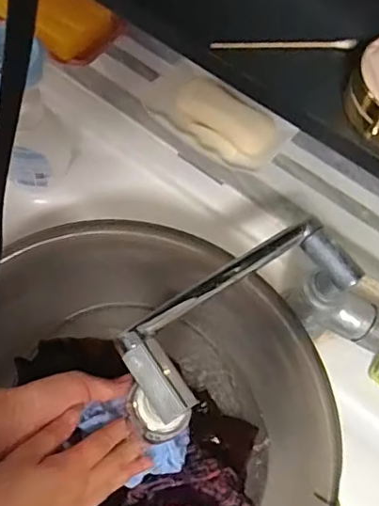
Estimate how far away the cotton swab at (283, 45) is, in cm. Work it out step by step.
Opposite edges: (210, 44), (358, 44)
Actual size ~ 9.4 cm
Size in pixels = 358 - 210 = 148 px
Focal length ~ 540 px
Distance from the camera = focal length * actual size / size in pixels = 540 * 9.4 / 148 = 34.3 cm
